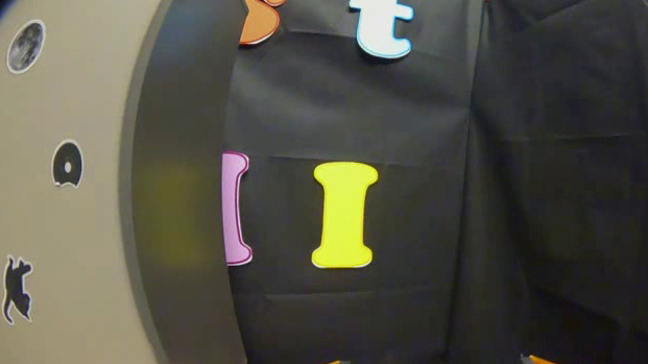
the spot at pixel (176, 242) camera depth	385 millimeters
Euclidean the spot at pixel (205, 167)–the spot at pixel (517, 334)	752 millimeters
measured distance the spot at pixel (468, 35) to the spot at pixel (633, 6)	586 millimeters
the spot at pixel (235, 130) distance to camera	798 millimeters
